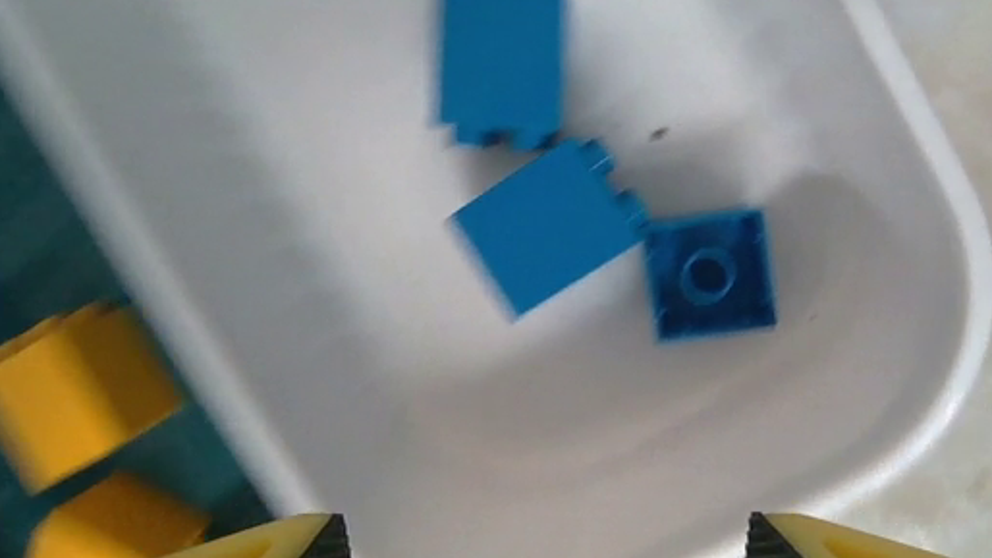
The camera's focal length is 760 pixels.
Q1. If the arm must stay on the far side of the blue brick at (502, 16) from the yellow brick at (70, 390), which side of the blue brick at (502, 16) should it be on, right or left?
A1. Right.

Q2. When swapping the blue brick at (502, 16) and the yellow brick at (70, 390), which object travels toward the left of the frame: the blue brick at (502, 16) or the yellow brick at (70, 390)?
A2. The blue brick.

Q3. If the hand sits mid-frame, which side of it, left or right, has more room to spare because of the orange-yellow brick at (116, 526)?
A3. Right.

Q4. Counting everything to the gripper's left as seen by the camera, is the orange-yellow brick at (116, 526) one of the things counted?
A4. Yes.

